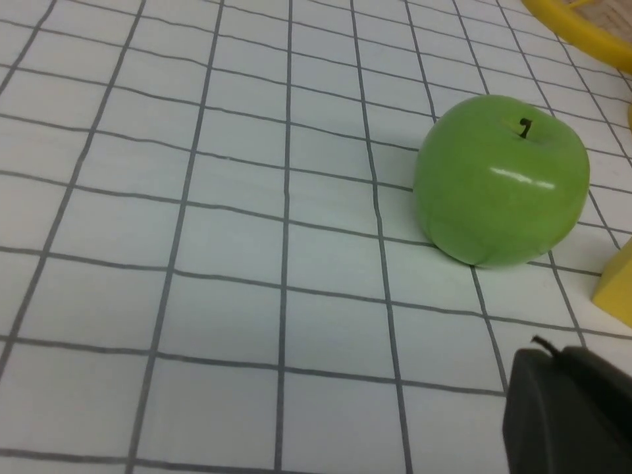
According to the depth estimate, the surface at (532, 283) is 29cm from the camera.
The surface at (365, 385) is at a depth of 23cm.
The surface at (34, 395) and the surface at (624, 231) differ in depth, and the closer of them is the surface at (34, 395).
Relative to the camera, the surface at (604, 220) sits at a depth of 34cm.
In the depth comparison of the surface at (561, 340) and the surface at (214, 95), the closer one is the surface at (561, 340).
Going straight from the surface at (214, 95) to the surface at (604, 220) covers 23cm.
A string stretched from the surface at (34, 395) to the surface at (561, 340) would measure 22cm.
